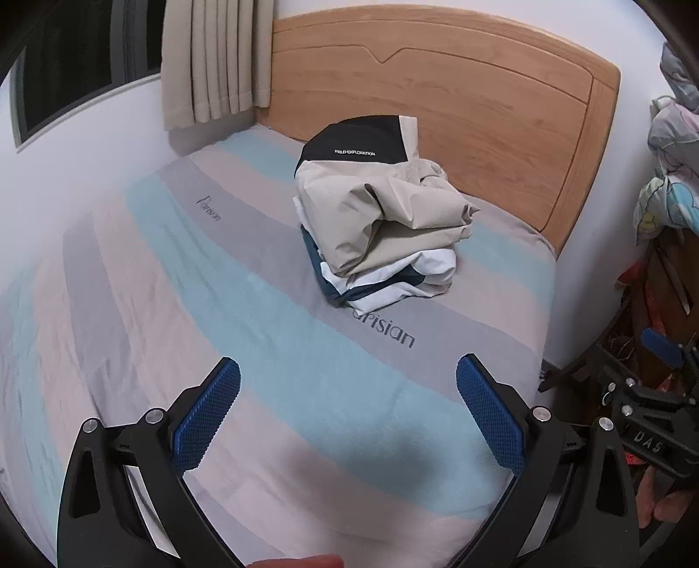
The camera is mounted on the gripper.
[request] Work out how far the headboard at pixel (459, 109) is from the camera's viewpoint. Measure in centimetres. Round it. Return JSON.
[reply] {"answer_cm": 63}
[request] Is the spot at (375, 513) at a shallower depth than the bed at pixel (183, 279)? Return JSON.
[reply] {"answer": true}
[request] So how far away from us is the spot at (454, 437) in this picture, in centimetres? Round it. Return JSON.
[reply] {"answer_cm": 32}
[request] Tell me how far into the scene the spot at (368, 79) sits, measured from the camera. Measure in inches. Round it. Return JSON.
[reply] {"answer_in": 29}
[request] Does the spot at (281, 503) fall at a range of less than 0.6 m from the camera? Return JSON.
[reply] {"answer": true}
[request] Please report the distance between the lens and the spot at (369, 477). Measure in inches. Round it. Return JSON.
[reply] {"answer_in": 12}
